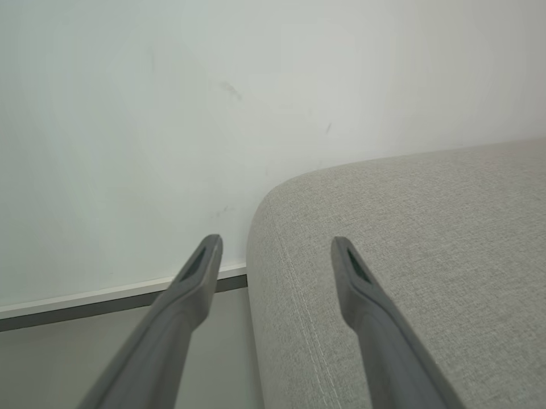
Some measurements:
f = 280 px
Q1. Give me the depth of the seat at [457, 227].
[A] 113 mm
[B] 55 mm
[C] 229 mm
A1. [C] 229 mm

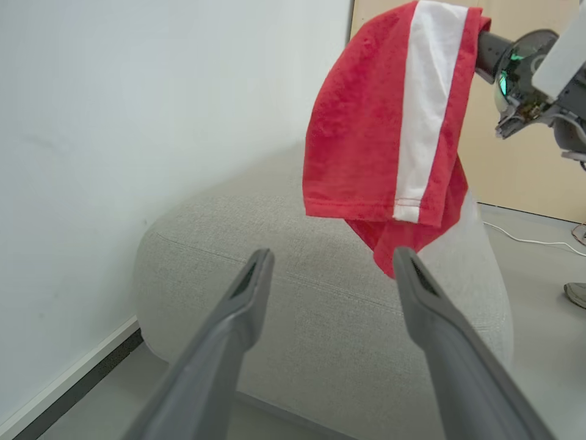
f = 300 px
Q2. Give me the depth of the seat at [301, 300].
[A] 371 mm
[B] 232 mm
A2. [A] 371 mm

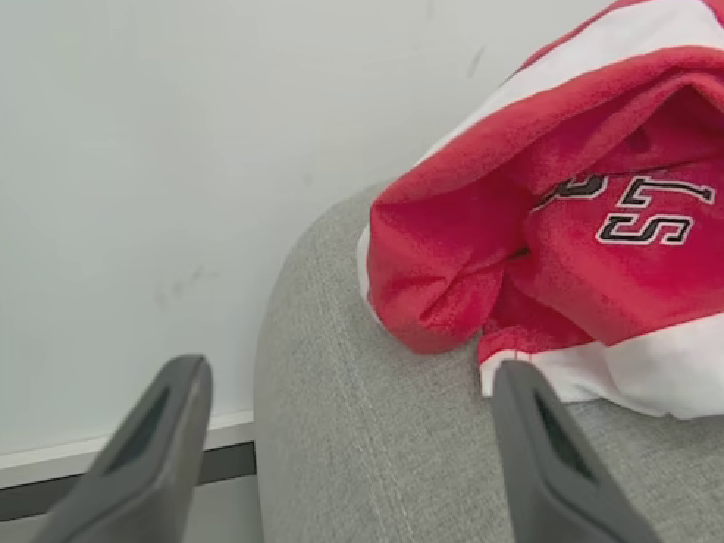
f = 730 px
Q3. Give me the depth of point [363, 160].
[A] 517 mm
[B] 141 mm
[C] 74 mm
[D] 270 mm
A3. [A] 517 mm

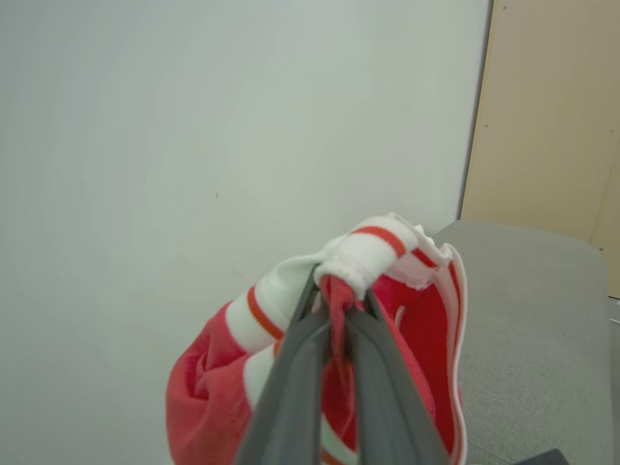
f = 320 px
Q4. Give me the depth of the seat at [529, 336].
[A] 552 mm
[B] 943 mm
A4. [A] 552 mm

